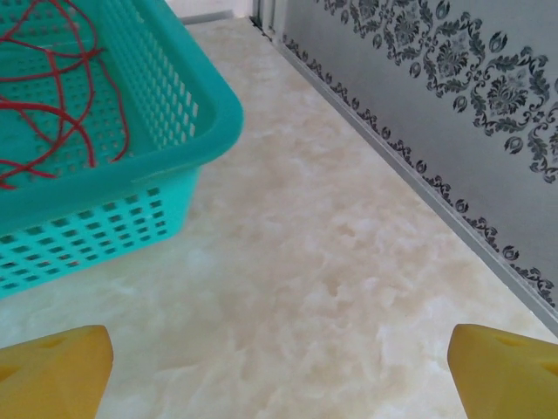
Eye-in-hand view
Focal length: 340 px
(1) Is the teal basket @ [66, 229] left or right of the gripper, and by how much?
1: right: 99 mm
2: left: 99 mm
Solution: 2
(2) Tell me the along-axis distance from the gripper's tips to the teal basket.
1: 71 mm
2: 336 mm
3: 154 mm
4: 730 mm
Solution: 1
